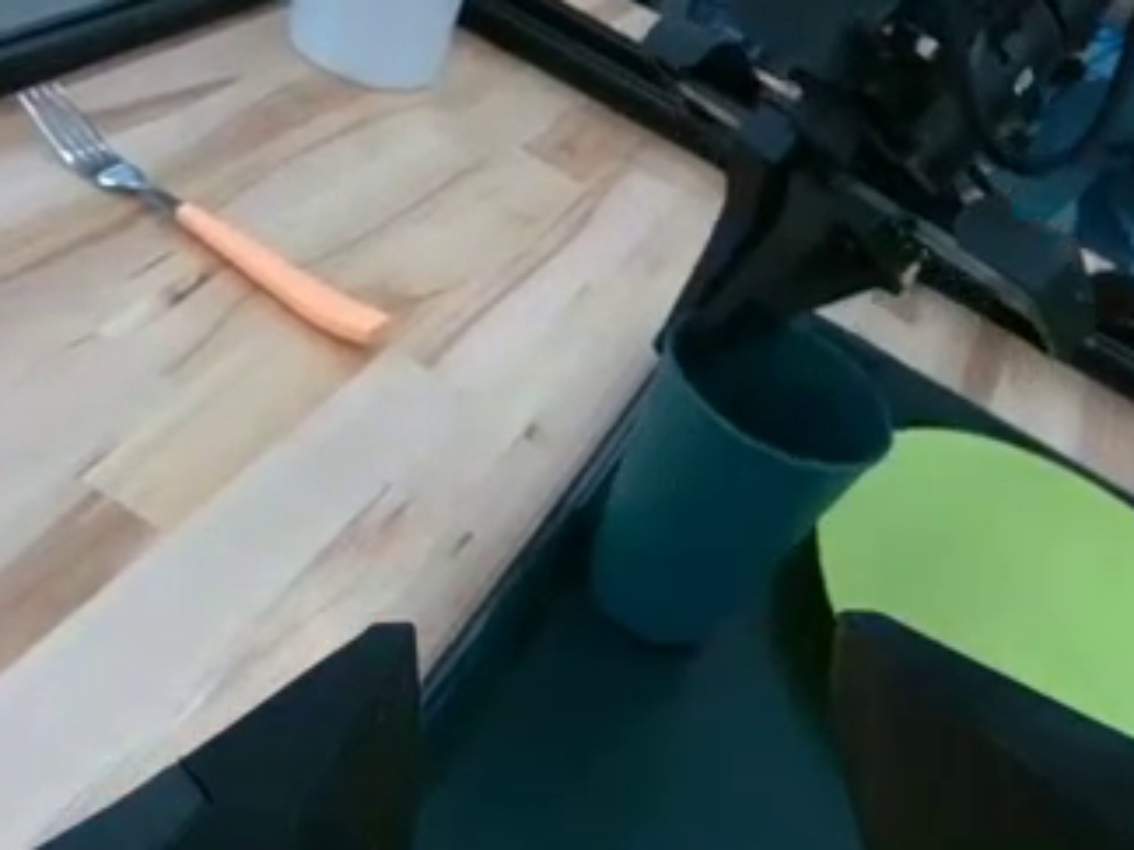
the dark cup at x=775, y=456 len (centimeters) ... 13
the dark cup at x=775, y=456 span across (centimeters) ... 7
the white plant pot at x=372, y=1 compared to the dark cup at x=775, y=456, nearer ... dark cup
